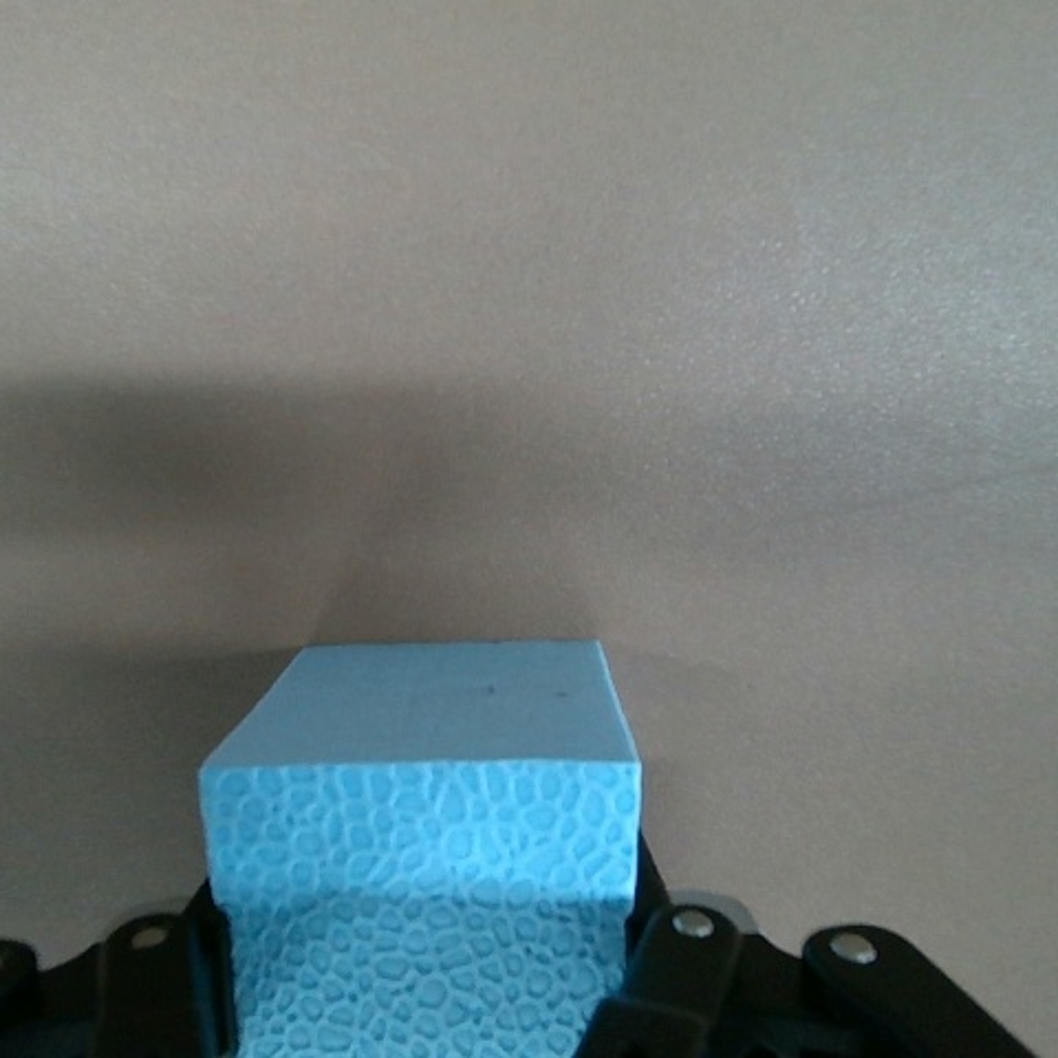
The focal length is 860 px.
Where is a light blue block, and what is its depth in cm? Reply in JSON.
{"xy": [422, 810], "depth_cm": 11.1}
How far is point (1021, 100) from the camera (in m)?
0.147
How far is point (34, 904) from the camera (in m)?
0.186
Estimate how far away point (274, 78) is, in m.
0.153
